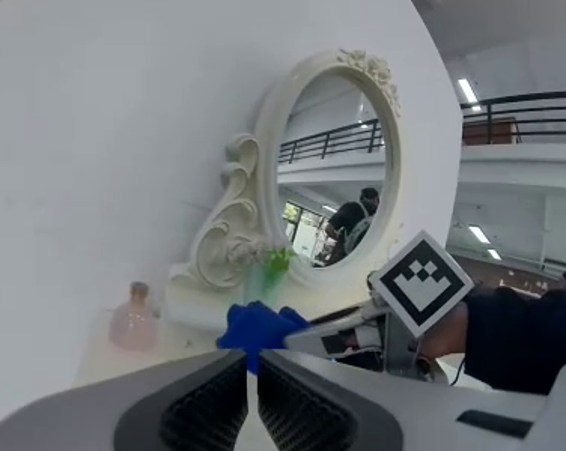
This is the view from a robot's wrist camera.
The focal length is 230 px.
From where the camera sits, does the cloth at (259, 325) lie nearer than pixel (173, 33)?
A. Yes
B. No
A.
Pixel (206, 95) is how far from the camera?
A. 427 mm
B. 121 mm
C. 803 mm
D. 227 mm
A.
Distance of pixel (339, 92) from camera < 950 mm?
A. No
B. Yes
B.
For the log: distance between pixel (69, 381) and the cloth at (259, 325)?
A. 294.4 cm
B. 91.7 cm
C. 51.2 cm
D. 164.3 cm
C.
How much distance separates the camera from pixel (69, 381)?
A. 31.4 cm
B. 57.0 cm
A.
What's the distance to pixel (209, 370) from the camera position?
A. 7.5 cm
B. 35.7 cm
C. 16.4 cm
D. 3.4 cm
A.
